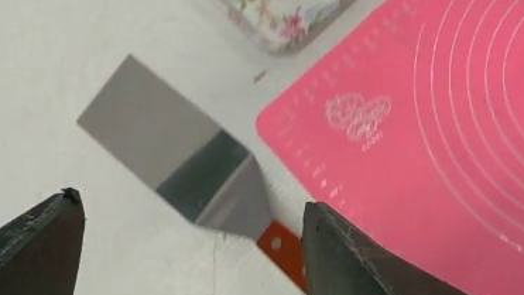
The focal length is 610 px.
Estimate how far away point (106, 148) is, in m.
0.487
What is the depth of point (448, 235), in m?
0.412
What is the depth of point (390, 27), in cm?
44.3
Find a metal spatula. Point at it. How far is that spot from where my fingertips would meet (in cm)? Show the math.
Where the fingertips would meet: pixel (188, 212), depth ≈ 14.9 cm
Metal spatula: pixel (170, 143), depth ≈ 47.4 cm
Ahead = object depth − fingertip depth = 47.4 − 14.9 = 32.5 cm
Right of the fingertips ≈ -2.5 cm
Down from the fingertips ≈ -1.7 cm
Total distance = √(ahead² + right² + down²) = √(32.5² + (-2.5)² + (-1.7)²) = 32.6 cm
